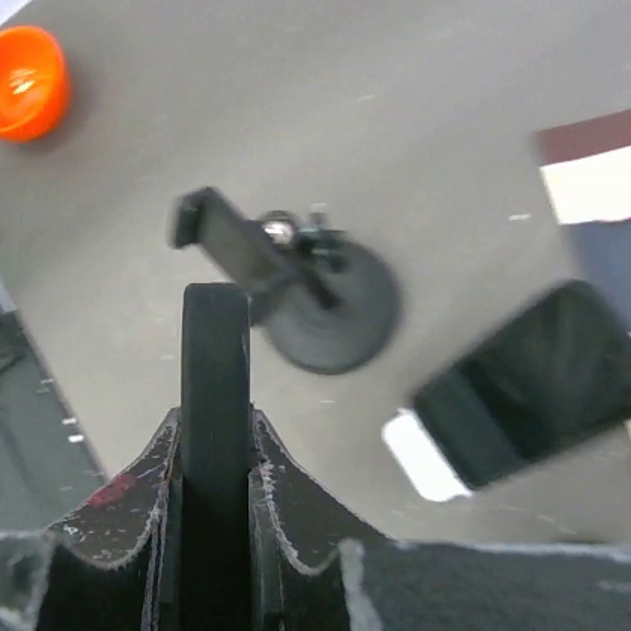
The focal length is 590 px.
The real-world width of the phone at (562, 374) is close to 0.071 meters.
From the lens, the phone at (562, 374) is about 0.301 meters away.
